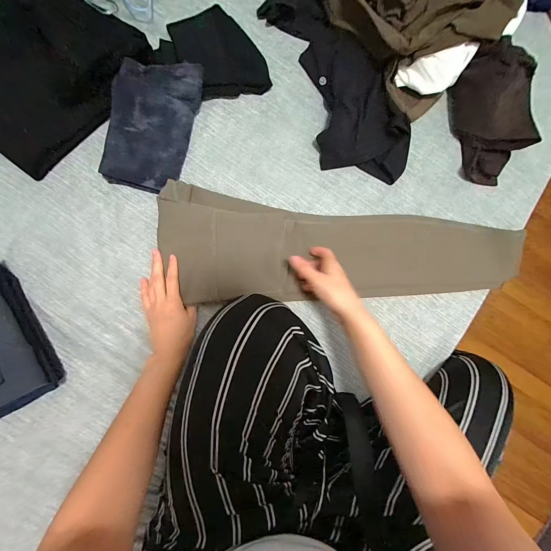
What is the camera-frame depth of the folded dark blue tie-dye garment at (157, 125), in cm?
48.0
